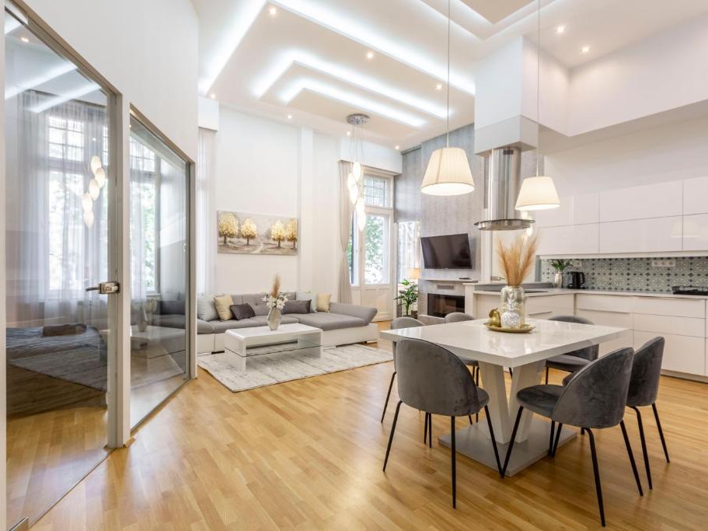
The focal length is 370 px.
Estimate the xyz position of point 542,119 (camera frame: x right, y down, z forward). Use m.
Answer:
(2.17, -1.69, 4.38)

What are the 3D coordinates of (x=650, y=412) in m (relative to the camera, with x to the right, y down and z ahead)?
(2.37, 1.18, 3.07)

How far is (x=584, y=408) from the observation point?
1829mm

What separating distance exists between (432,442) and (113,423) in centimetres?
206

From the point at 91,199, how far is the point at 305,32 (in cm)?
301

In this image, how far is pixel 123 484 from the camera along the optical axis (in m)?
1.89

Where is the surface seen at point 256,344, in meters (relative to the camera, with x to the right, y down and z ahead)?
(-1.14, 0.93, 4.27)

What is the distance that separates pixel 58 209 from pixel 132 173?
0.87 m

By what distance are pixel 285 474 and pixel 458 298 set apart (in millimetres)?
5435

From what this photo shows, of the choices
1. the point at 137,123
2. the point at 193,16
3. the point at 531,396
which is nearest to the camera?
the point at 531,396

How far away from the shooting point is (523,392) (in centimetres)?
223

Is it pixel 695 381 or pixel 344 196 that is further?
pixel 344 196

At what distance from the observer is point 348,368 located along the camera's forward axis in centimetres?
422

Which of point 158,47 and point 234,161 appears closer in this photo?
point 158,47

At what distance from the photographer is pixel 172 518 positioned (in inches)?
65.1

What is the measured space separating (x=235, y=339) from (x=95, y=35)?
3062 mm

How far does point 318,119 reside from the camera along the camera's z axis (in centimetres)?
643

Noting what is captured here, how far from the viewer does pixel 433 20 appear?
3898mm

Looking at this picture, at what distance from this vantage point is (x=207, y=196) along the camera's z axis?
18.7 feet

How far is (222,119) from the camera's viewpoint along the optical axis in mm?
6006

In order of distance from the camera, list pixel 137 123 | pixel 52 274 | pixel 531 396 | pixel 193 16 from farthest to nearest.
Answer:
1. pixel 193 16
2. pixel 137 123
3. pixel 531 396
4. pixel 52 274

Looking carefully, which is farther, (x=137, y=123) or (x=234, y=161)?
(x=234, y=161)

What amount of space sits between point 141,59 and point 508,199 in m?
3.46
